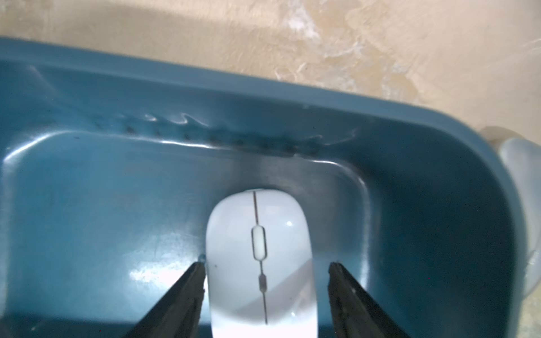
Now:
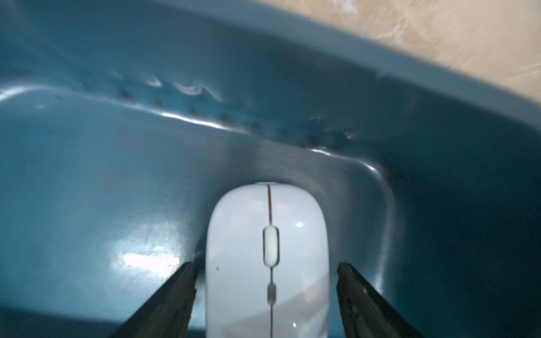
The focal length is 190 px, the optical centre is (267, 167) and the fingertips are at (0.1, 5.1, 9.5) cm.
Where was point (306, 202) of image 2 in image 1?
[287, 203]
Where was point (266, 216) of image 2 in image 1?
[253, 218]
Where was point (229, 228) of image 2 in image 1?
[223, 231]
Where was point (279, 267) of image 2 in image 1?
[267, 260]
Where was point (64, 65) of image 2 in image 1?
[82, 113]
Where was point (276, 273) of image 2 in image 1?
[265, 265]
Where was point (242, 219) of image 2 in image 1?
[233, 222]
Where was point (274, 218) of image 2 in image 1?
[260, 219]
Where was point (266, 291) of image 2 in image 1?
[257, 282]
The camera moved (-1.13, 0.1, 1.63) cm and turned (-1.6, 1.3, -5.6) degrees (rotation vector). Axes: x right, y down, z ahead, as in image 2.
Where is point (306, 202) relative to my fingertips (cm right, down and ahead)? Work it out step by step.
Same point in image 1: (287, 203)
Lens distortion: small
Without the rotation = (287, 203) rotated by (1.6, -1.3, 5.6) degrees = (279, 199)
Shift in x = 279 - 306 = -27 px
Pixels from centre = 279 - 267 = 12 px
Depth = (focal length * move right - pixels from centre * move ahead) / shift = (190 * (-1.13) - 12 * 1.63) / (-27) = (-214.7 - 19.56) / (-27) = -234.26 / (-27) = 8.7 cm
Right of the camera = (x - centre x) * depth / focal length = (306 - 267) * 8.7 / 190 = 1.8 cm
Down from the camera = (y - centre y) * depth / focal length = (202 - 167) * 8.7 / 190 = 1.6 cm
From the fingertips = (right, down, depth) - fingertips = (1.8, 1.6, 8.7) - (0.1, 5.1, 9.5) = (1.7, -3.5, -0.8) cm
Would the fingertips close on that exact spot? no
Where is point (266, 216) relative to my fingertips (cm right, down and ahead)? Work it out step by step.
Same point in image 1: (253, 218)
Lens distortion: small
Without the rotation = (253, 218) rotated by (1.6, -1.3, 5.6) degrees = (244, 211)
Shift in x = 244 - 266 = -22 px
Pixels from centre = 244 - 267 = -23 px
Depth = (focal length * move right - pixels from centre * move ahead) / shift = (190 * (-1.13) - (-23) * 1.63) / (-22) = (-214.7 - (-37.49)) / (-22) = -177.21 / (-22) = 8.1 cm
Right of the camera = (x - centre x) * depth / focal length = (266 - 267) * 8.1 / 190 = 0.0 cm
Down from the camera = (y - centre y) * depth / focal length = (216 - 167) * 8.1 / 190 = 2.1 cm
From the fingertips = (right, down, depth) - fingertips = (0.0, 2.1, 8.1) - (0.1, 5.1, 9.5) = (-0.1, -3.0, -1.4) cm
Would the fingertips close on that exact spot? no
